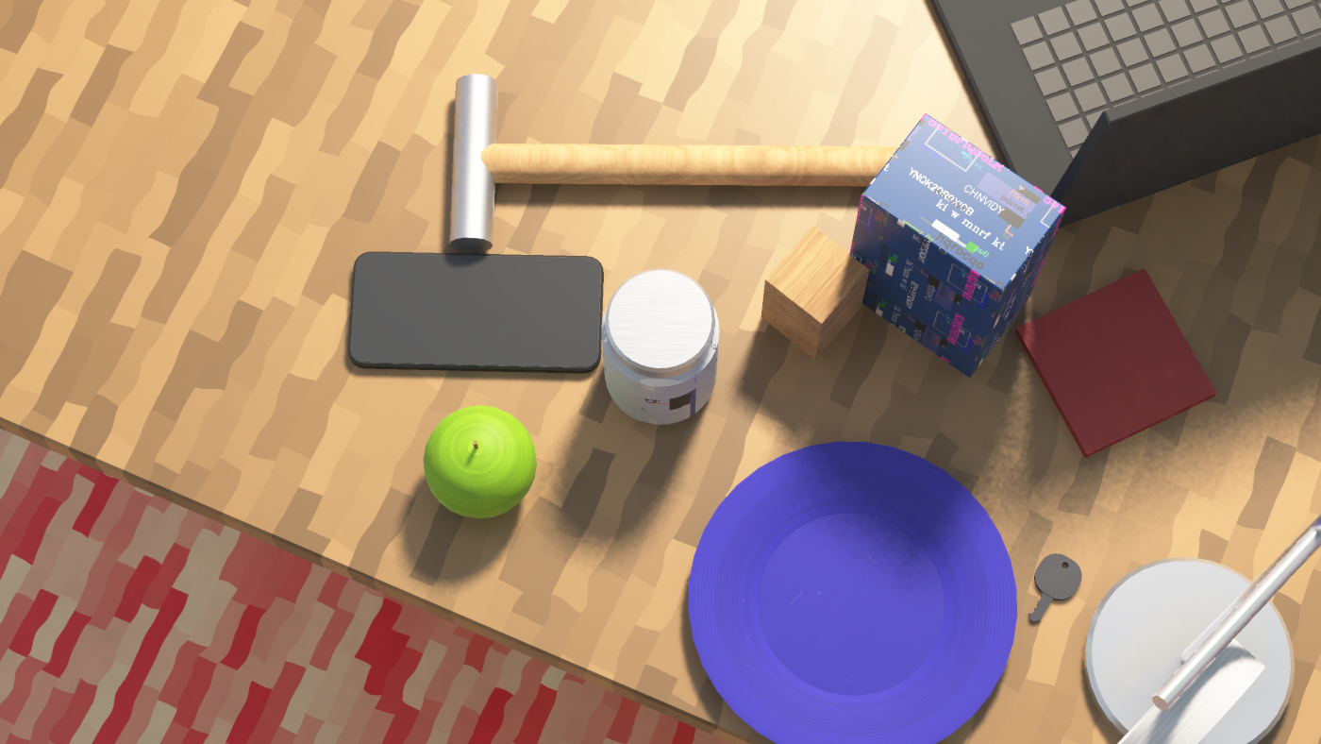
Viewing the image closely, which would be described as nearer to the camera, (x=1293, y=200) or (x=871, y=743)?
(x=871, y=743)

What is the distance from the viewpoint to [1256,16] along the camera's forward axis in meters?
1.570

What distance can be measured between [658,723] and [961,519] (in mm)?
923

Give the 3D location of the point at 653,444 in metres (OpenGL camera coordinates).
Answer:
(-0.004, -0.044, -1.495)

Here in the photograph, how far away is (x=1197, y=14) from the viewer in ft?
5.153

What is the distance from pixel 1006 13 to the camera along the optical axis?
1571 mm

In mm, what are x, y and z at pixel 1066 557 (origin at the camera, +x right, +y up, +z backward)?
(244, -111, -1469)

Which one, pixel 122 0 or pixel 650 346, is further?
pixel 122 0

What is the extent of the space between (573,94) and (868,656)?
40.7cm

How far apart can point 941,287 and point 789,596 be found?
207 mm

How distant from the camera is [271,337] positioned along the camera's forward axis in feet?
4.978

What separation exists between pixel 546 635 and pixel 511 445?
11.8cm

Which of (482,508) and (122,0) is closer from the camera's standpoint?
(482,508)

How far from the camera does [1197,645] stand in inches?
54.99

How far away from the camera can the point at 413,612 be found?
2372 millimetres

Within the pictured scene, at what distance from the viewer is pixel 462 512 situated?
4.742 ft

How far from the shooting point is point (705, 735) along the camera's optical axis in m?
2.334
